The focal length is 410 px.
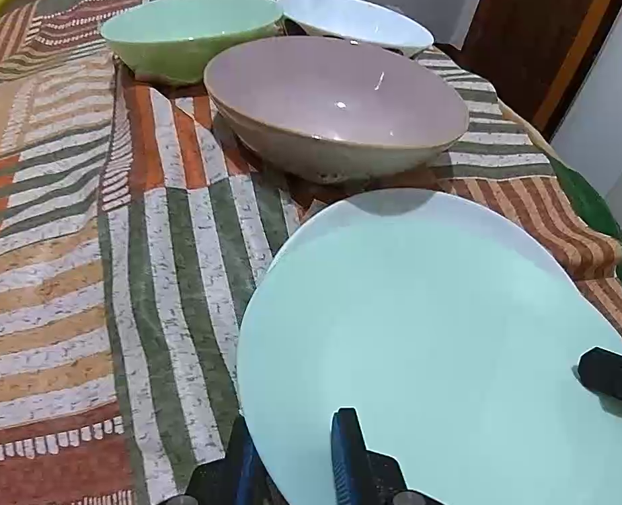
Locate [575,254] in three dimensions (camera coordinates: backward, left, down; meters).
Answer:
(-0.236, -0.176, -0.006)

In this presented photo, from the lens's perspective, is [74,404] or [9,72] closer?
[74,404]

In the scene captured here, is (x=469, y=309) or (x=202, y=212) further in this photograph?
(x=202, y=212)

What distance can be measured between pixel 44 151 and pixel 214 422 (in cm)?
23.5

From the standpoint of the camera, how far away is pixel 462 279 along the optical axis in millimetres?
168

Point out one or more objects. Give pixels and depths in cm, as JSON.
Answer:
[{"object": "green bowl", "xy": [189, 30], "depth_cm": 32.8}, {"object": "pink bowl", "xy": [338, 100], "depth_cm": 27.8}, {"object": "striped patchwork cloth", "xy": [27, 262], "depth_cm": 18.9}]

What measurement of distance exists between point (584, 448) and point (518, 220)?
16.7cm

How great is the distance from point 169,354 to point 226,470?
0.291 feet

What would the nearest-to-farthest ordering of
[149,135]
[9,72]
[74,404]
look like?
1. [74,404]
2. [149,135]
3. [9,72]

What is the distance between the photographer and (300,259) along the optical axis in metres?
0.152

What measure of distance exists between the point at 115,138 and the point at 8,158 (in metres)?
0.095

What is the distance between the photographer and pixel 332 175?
21.0 cm

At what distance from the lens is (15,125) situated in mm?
268

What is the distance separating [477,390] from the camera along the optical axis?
0.459 ft

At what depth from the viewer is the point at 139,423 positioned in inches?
5.81

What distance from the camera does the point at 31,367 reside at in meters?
0.158

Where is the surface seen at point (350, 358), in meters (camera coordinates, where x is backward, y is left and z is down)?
(-0.137, -0.014, 0.036)

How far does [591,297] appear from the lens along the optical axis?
0.243 meters
